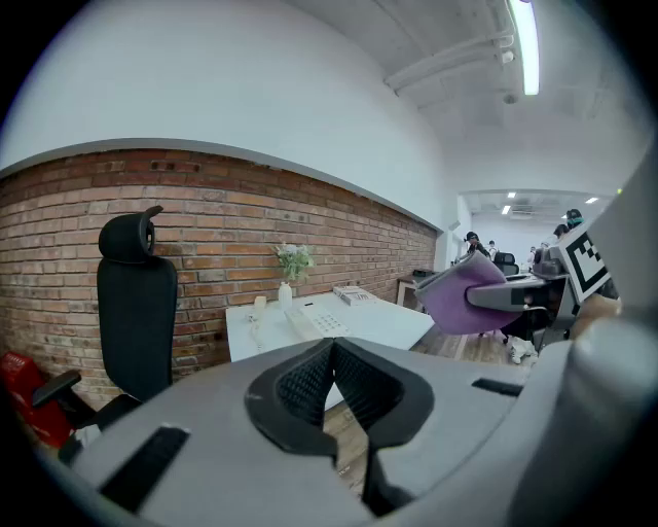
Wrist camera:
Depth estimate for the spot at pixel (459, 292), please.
about 7.0in

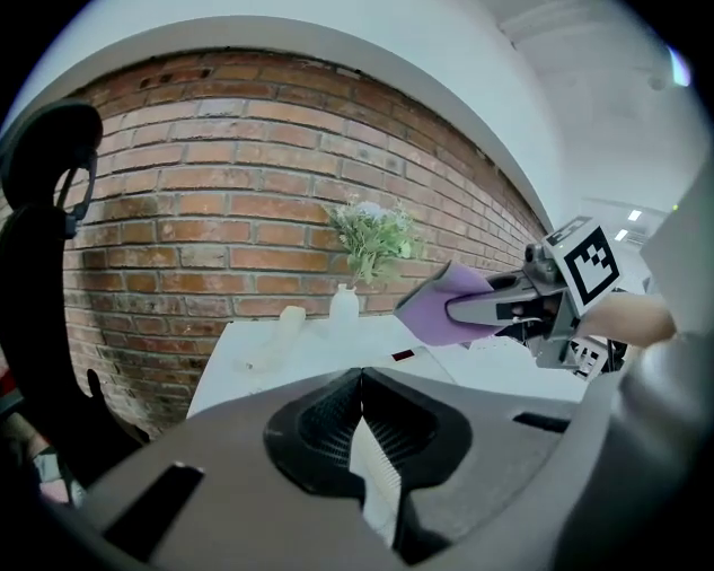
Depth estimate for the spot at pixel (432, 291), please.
about 7.8in

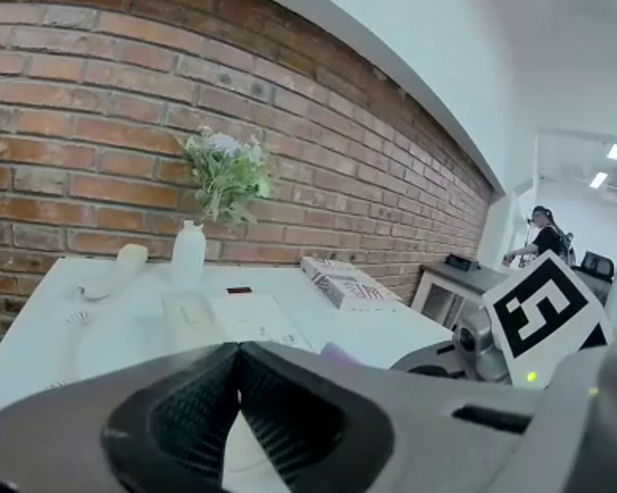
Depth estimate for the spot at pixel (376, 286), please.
about 25.5in

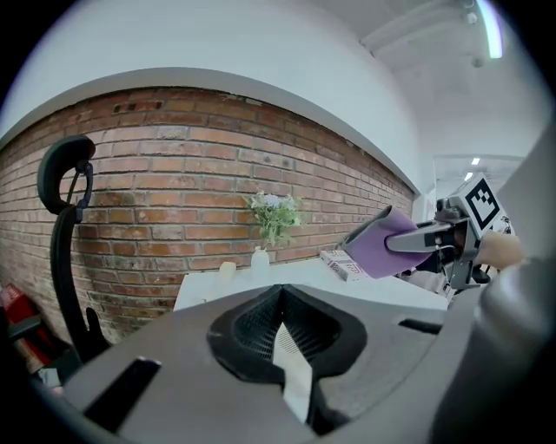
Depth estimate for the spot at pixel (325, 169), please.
about 25.2in

